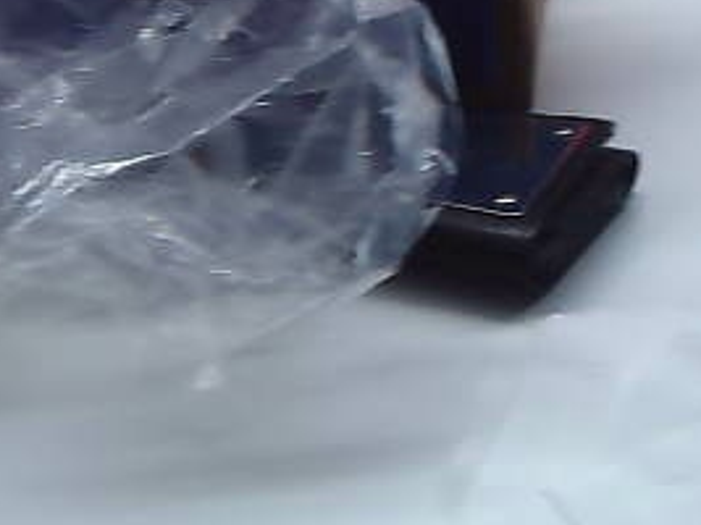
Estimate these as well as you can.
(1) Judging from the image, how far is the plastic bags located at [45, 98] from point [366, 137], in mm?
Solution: 90 millimeters.
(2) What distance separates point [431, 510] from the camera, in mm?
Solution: 301 millimeters.
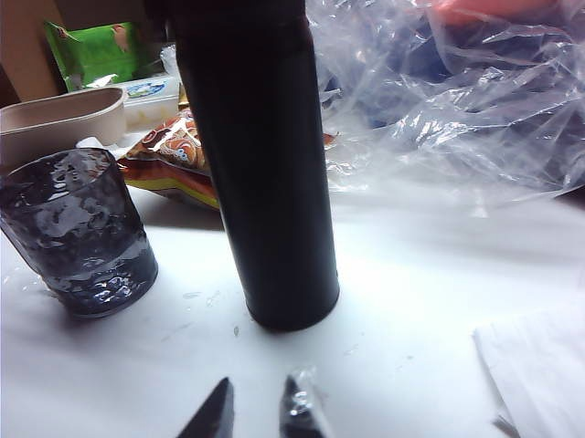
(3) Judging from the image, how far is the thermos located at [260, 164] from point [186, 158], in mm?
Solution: 189 millimeters.
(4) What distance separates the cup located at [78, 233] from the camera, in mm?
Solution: 261 millimeters.
